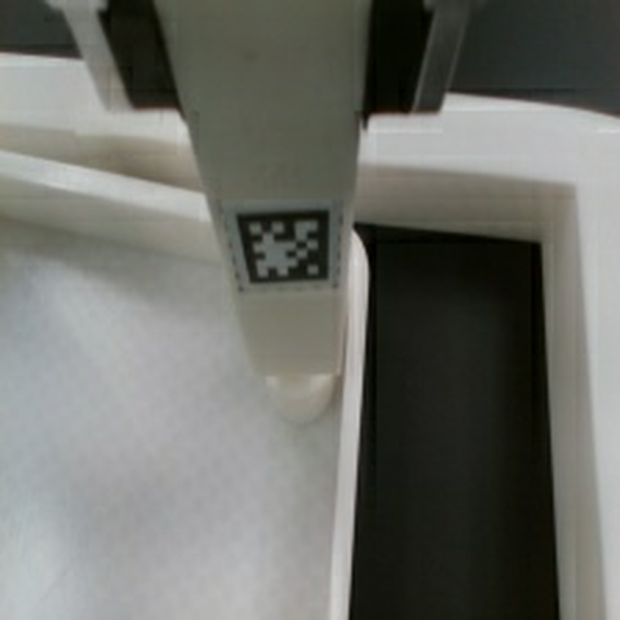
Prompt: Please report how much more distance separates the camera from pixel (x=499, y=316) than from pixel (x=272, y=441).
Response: 4.8 centimeters

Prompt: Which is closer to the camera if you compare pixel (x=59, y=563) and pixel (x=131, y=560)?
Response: Pixel (x=131, y=560)

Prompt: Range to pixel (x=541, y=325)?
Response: 19.2 centimeters

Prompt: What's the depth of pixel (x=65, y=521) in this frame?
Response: 16.6 centimeters

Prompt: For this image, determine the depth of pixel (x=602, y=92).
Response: 21.4 centimeters

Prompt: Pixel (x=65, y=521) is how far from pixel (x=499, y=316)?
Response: 18.4 centimeters

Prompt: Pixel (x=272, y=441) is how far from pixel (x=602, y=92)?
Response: 19.1 centimeters

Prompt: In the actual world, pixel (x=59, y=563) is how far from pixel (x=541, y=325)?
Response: 21.1 centimeters

